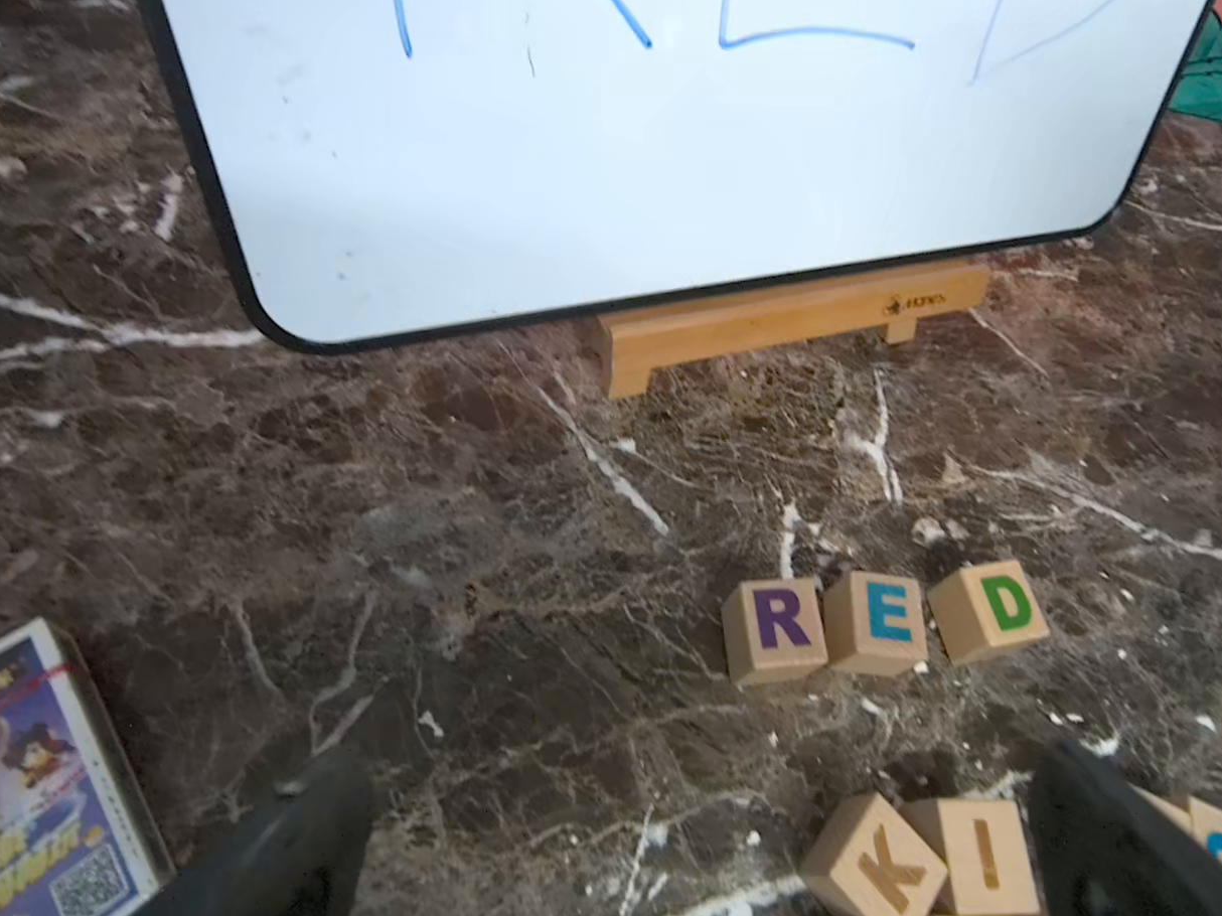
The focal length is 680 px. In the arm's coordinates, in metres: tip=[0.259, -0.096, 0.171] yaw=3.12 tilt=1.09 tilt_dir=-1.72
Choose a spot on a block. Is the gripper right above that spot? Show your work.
Block: pixel (870, 869)
Spot straight below the gripper: (578, 845)
Error right in the picture ≈ 0.088 m
Error up in the picture ≈ -0.007 m
Picture right, in the arm's axes = (cos(yaw), sin(yaw)) = (cos(3.12), sin(3.12)) = (-1.000, 0.022)
Picture up, in the arm's axes = (-sin(yaw), cos(yaw)) = (-0.022, -1.000)
Move = error right × picture right + error up × picture up = 0.088 × (-1.000, 0.022) + (-0.007) × (-0.022, -1.000) = (-0.088, 0.009) m
Target = tip + move = (0.259, -0.096) + (-0.088, 0.009) = (0.171, -0.087) m
Length of the move = √((-0.088)² + 0.009²) = 0.088 m
Lined up (within 0.02 m)? 0.088 ≥ 0.02, so no
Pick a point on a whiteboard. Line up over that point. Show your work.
Whiteboard: pixel (568, 54)
Spot straight below the gripper: (578, 845)
Error right in the picture ≈ -0.034 m
Error up in the picture ≈ 0.193 m
Picture right, in the arm's axes = (cos(yaw), sin(yaw)) = (cos(3.12), sin(3.12)) = (-1.000, 0.022)
Picture up, in the arm's axes = (-sin(yaw), cos(yaw)) = (-0.022, -1.000)
Move = error right × picture right + error up × picture up = -0.034 × (-1.000, 0.022) + 0.193 × (-0.022, -1.000) = (0.030, -0.194) m
Target = tip + move = (0.259, -0.096) + (0.030, -0.194) = (0.289, -0.290) m
Length of the move = √(0.030² + (-0.194)²) = 0.196 m
Lined up before the move (within 0.02 m)? 0.196 ≥ 0.02, so no
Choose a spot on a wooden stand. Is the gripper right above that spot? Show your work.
Wooden stand: pixel (709, 327)
Spot straight below the gripper: (578, 845)
Error right in the picture ≈ 0.031 m
Error up in the picture ≈ 0.163 m
Picture right, in the arm's axes = (cos(yaw), sin(yaw)) = (cos(3.12), sin(3.12)) = (-1.000, 0.022)
Picture up, in the arm's axes = (-sin(yaw), cos(yaw)) = (-0.022, -1.000)
Move = error right × picture right + error up × picture up = 0.031 × (-1.000, 0.022) + 0.163 × (-0.022, -1.000) = (-0.035, -0.162) m
Target = tip + move = (0.259, -0.096) + (-0.035, -0.162) = (0.224, -0.258) m
Length of the move = √((-0.035)² + (-0.162)²) = 0.166 m
Lined up (within 0.02 m)? 0.166 ≥ 0.02, so no
